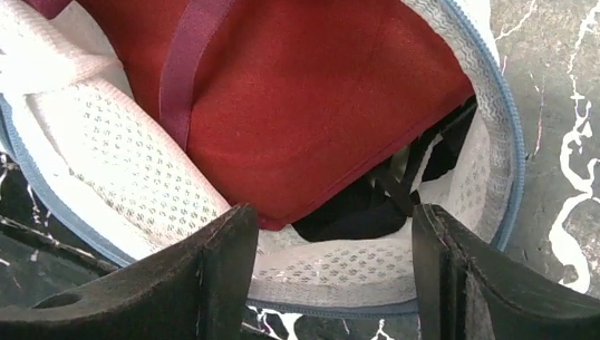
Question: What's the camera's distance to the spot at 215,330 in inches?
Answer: 4.1

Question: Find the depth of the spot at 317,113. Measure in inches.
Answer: 6.8

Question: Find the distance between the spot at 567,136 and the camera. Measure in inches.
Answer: 8.2

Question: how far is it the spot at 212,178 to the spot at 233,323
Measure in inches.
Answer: 3.3

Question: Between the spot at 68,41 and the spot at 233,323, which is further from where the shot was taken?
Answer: spot at 68,41

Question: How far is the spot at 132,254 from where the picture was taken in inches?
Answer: 6.8

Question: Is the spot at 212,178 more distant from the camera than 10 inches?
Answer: no

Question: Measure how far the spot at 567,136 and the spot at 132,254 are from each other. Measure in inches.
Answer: 7.4

